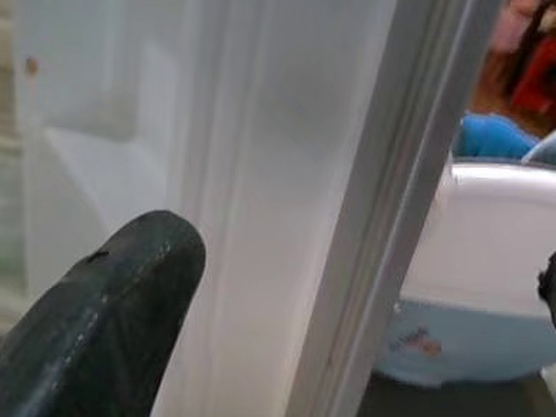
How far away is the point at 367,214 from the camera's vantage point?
0.26 meters

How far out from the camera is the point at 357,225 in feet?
0.85

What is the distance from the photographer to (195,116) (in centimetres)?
22.7

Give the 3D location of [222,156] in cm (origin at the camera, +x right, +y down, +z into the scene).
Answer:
(-2.2, -2.0, 23.5)

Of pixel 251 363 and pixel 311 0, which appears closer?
pixel 311 0

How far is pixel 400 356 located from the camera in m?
0.60

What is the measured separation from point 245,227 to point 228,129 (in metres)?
0.04

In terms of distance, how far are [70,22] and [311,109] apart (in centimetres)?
37.8

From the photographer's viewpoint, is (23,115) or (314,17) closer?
(314,17)

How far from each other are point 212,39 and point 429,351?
1.527 feet

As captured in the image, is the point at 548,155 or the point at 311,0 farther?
the point at 548,155

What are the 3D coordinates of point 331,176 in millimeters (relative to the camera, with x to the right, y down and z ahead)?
(23, -13, 243)

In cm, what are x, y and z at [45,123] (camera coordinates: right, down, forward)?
(-21.9, -8.0, 57.4)

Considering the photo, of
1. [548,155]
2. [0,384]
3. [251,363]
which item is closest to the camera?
[0,384]

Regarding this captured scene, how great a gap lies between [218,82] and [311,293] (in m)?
0.11

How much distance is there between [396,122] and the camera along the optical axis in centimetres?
23.4

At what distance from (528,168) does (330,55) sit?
0.648ft

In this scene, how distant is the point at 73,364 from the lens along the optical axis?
63 mm

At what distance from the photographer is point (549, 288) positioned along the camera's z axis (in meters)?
0.10

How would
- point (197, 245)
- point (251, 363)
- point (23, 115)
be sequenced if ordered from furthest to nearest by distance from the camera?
point (23, 115)
point (251, 363)
point (197, 245)

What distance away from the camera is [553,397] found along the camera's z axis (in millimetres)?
677

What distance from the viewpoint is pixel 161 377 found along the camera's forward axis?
88mm

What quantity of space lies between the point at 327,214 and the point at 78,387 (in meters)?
0.20
